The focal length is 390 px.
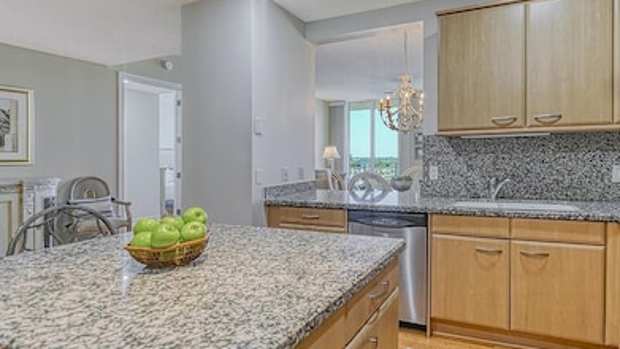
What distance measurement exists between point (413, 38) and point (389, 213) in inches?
94.0

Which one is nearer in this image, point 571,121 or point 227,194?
point 571,121

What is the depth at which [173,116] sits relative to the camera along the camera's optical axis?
6.48 meters

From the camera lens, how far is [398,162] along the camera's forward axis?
335 inches

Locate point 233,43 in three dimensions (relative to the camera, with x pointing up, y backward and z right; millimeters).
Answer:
(948, -2855, -526)

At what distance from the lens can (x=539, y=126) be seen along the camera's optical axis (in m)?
2.31

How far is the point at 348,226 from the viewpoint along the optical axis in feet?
8.75

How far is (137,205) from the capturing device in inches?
235

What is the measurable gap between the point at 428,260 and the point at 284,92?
168cm

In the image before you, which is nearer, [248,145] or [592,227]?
[592,227]

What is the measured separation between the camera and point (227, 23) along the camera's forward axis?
9.44ft

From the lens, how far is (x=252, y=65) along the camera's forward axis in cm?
278

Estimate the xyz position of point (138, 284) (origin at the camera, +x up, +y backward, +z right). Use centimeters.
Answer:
(-28, -109, -43)

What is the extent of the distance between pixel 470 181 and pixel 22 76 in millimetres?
4553

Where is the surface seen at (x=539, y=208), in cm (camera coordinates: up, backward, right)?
(-20, -220, 138)

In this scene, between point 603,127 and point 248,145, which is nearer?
point 603,127

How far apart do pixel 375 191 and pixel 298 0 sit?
5.58 ft

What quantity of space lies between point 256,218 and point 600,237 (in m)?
2.14

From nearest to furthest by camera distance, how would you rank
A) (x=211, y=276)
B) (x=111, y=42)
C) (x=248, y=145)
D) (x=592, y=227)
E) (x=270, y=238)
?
(x=211, y=276)
(x=270, y=238)
(x=592, y=227)
(x=248, y=145)
(x=111, y=42)

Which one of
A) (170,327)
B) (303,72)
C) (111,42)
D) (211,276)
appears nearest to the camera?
(170,327)

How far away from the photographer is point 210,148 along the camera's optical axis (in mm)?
3011

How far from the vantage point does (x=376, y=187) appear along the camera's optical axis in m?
3.72

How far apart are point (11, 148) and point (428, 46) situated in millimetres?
4209
